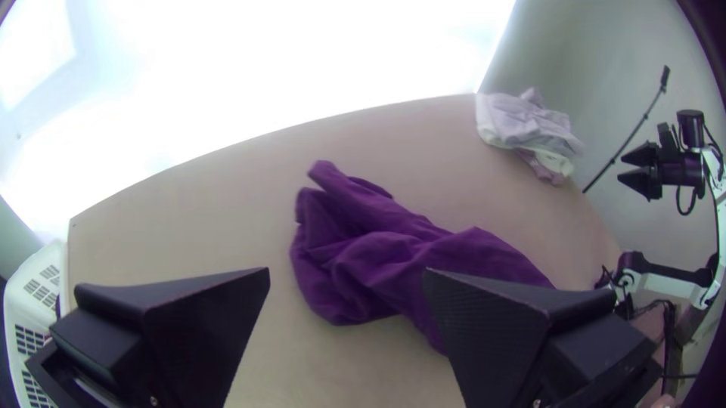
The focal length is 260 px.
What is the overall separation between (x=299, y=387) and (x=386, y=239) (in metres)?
0.204

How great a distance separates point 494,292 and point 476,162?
52.8 centimetres

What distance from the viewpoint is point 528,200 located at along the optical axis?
1.533ft

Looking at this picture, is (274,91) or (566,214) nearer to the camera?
(566,214)

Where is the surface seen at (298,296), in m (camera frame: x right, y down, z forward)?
(-0.060, 0.112, 0.320)

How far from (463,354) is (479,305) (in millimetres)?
21

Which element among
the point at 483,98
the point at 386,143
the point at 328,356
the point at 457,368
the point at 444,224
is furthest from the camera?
the point at 483,98

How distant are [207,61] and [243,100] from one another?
0.156m

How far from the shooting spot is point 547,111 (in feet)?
1.702

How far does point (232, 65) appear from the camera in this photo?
0.515 metres

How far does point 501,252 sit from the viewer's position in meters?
0.287

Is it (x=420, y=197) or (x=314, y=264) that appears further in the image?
(x=420, y=197)

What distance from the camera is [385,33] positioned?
635 millimetres

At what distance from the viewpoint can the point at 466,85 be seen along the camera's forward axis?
0.970m

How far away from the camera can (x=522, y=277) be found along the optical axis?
289 mm

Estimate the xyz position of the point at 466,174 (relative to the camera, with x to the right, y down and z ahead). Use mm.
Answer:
(247, -71, 483)

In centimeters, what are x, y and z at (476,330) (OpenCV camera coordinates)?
(4.0, 3.7, 6.6)

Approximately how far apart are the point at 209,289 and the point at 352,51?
750 mm

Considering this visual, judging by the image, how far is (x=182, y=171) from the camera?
41.5cm

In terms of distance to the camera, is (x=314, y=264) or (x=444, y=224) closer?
(x=314, y=264)

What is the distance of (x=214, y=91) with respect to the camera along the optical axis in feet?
1.783

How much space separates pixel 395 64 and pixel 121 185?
925 millimetres

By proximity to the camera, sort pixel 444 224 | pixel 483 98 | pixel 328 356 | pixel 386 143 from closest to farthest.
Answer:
pixel 328 356
pixel 444 224
pixel 386 143
pixel 483 98
